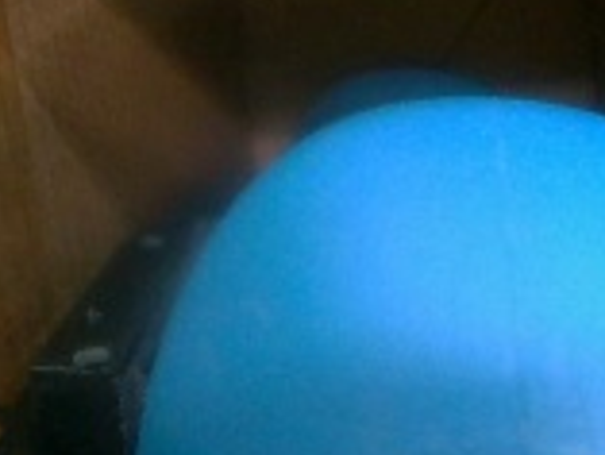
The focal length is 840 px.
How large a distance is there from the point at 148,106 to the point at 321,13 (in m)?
0.093

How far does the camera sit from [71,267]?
3.31 inches

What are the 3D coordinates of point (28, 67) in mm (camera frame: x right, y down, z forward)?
(-30, -18, 94)

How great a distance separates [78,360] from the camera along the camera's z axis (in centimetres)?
7.3

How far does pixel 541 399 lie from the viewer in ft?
0.204

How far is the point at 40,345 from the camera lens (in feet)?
0.250

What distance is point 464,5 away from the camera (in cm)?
21.2

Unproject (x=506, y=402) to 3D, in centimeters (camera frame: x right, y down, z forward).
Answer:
(1.5, 1.3, 6.2)

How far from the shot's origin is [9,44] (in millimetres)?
89

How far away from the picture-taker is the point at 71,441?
7.3 cm

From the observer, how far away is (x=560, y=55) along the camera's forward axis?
0.211 metres

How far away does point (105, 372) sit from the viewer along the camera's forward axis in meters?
0.072

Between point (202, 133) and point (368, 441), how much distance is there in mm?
115

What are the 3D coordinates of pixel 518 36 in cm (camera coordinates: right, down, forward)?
(5.6, -4.9, 21.2)

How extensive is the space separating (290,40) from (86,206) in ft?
0.455
